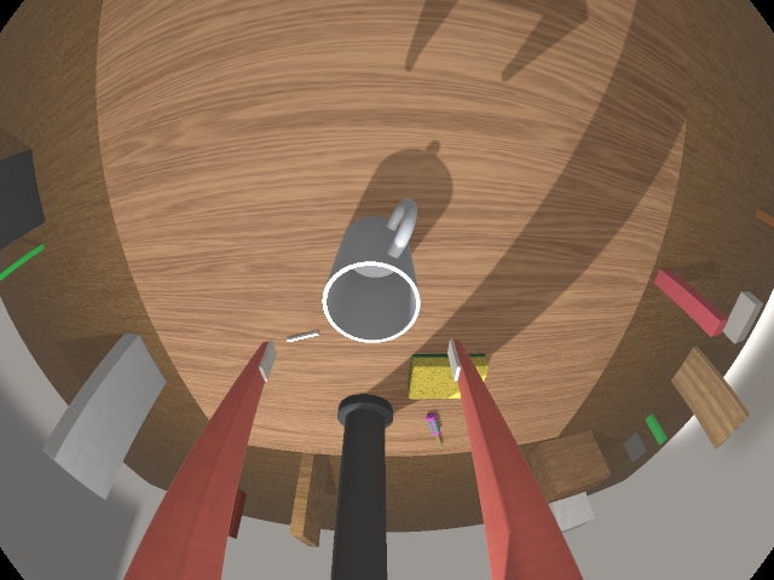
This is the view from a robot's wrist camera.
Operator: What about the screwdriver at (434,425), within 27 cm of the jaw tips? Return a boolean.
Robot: false
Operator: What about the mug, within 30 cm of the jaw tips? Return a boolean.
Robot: true
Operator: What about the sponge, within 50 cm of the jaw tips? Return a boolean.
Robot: true
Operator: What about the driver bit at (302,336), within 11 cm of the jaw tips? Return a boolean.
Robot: false
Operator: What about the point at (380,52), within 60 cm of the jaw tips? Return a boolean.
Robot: true
